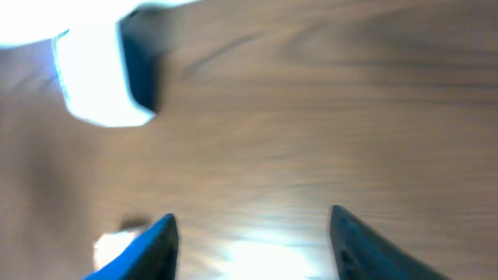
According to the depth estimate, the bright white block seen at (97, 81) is 29.3 centimeters from the camera.
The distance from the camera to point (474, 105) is 21.5 centimeters.
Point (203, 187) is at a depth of 30.9 centimeters.
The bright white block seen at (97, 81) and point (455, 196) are 38.1 centimeters apart.
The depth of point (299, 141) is 27.0 centimeters.
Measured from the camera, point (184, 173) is 32.2 centimeters away.
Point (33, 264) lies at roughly 42.0 centimeters from the camera.
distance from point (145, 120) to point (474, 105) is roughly 36.0 centimeters
